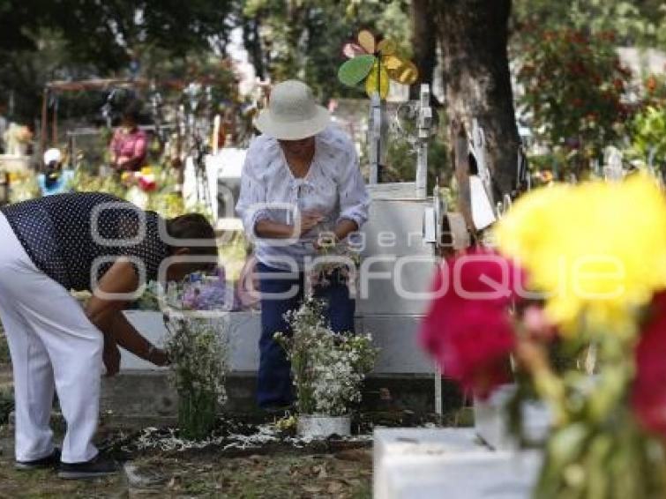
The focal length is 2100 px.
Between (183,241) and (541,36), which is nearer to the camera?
(183,241)

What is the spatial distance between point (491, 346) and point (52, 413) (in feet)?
23.2

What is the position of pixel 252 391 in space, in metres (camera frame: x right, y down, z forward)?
(-0.42, 0.74, 10.92)

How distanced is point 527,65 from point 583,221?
23877 mm

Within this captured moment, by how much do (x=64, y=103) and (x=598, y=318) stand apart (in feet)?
241

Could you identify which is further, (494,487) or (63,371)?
(63,371)

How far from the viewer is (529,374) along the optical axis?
4.01 meters

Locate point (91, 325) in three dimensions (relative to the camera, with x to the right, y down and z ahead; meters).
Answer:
(-1.04, 0.33, 9.03)

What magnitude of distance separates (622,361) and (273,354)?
22.5 feet

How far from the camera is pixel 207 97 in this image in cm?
3032

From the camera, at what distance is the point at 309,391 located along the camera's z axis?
9.98 metres

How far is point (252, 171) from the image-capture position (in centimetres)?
1048

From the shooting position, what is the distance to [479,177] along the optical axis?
14651mm

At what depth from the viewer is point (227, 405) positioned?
1089 centimetres

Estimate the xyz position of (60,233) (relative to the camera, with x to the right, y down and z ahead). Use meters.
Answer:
(-1.16, -0.07, 8.93)

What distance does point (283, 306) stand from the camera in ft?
34.5

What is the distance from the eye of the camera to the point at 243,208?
34.4 feet

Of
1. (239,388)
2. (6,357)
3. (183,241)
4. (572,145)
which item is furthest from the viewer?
(572,145)

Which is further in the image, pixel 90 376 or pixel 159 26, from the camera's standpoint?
pixel 159 26

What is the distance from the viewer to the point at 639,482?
361 centimetres

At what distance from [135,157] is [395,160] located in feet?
28.0

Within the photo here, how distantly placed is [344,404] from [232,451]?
2.11 ft

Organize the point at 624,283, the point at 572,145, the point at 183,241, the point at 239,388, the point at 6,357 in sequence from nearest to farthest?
the point at 624,283 → the point at 183,241 → the point at 239,388 → the point at 6,357 → the point at 572,145
